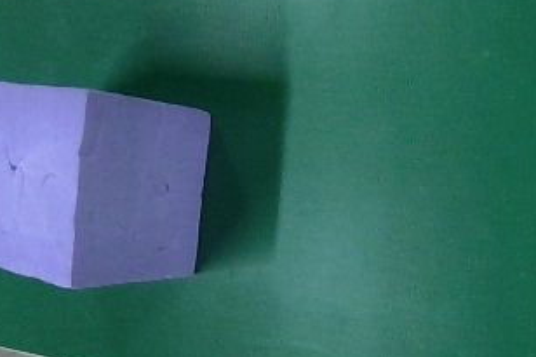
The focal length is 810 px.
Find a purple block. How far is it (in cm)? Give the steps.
Location: (75, 194)
Endpoints: (66, 286), (87, 91)
Span in the image = √((87 - 66)² + (286 - 91)²) = 196 px
Real span ≈ 5.9 cm
Distance = focal length × real span / span in the image = 810 × 5.9 / 196 = 24.4 cm
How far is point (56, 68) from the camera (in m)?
0.320
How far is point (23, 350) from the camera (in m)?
0.339
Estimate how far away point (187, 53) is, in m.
0.287
